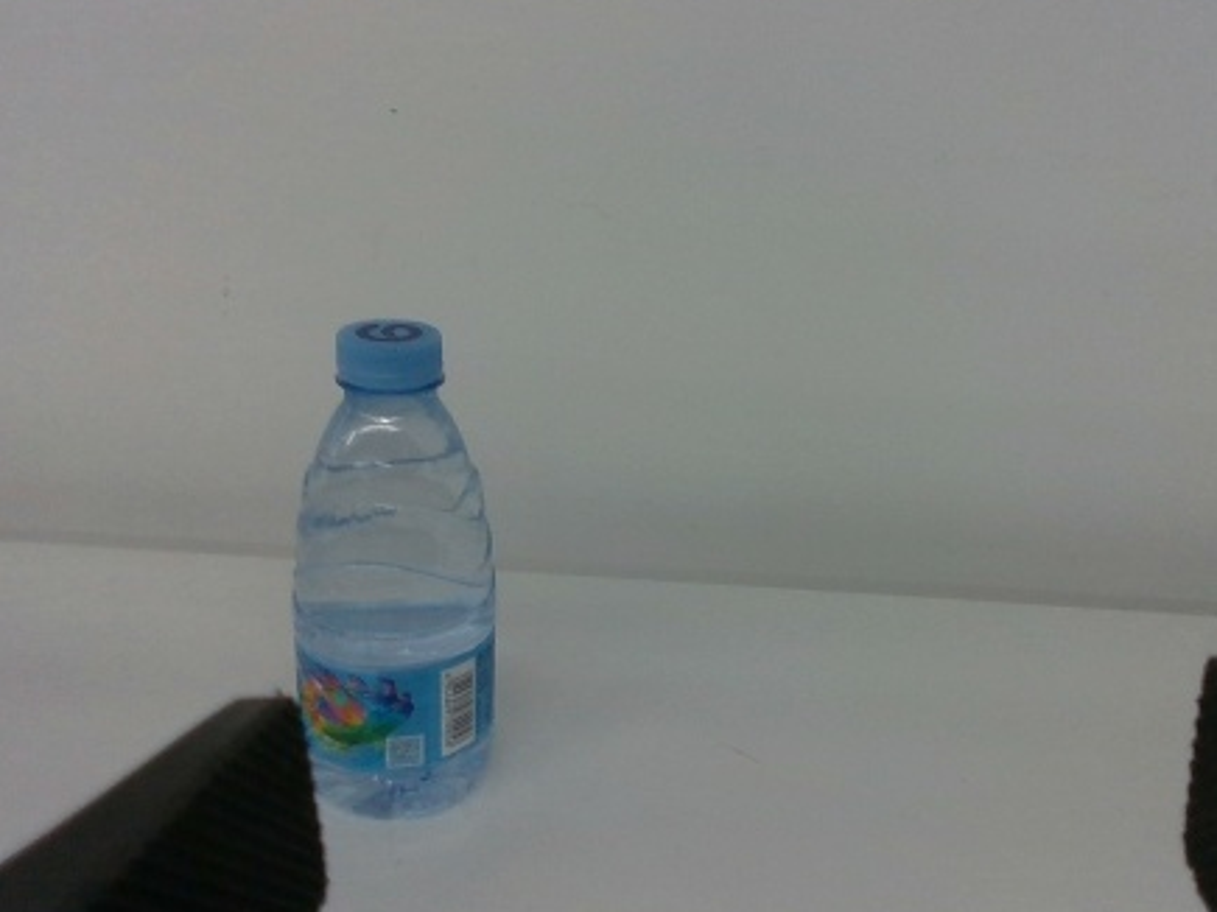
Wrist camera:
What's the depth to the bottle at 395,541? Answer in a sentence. The camera sees the bottle at 395,541 at a depth of 16.4 inches.
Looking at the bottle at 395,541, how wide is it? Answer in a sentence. A grasp on the bottle at 395,541 requires a jaw opening of about 2.6 inches.
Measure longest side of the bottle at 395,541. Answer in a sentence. The overall length of the bottle at 395,541 works out to 6.6 inches.
